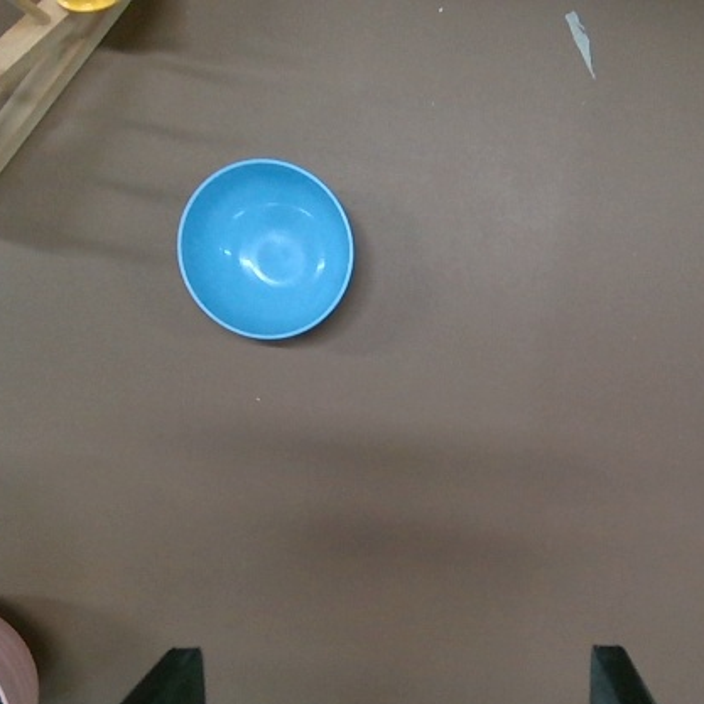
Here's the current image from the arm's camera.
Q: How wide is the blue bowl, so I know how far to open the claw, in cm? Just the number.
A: 13.2
